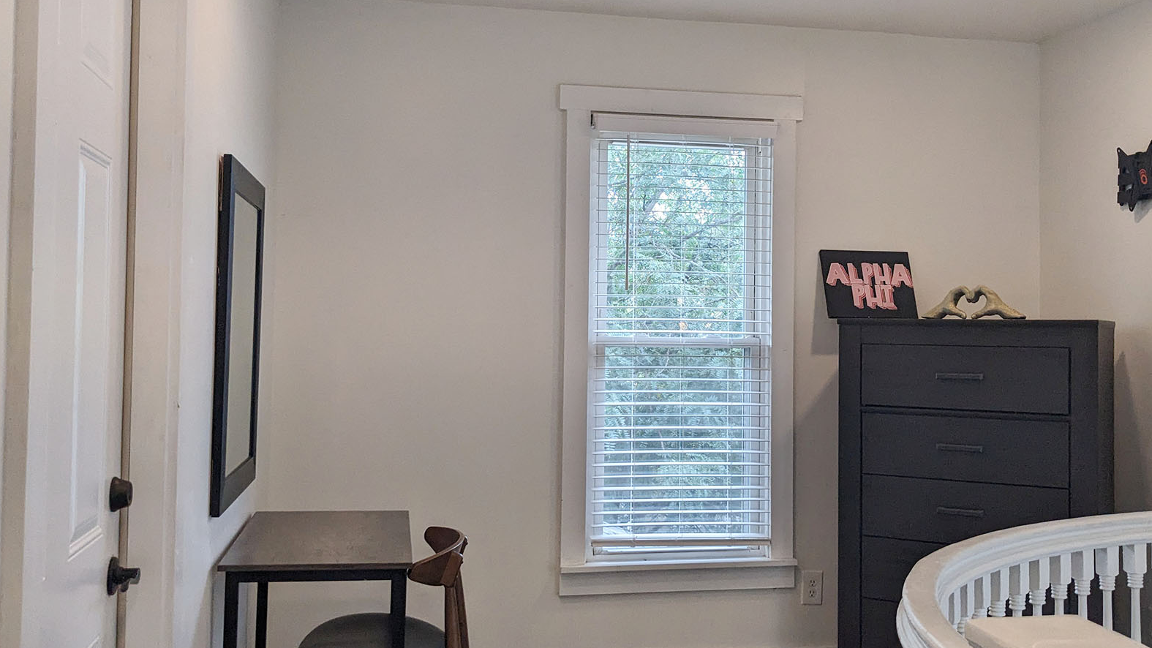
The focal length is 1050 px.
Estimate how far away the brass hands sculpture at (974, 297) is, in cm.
377.7
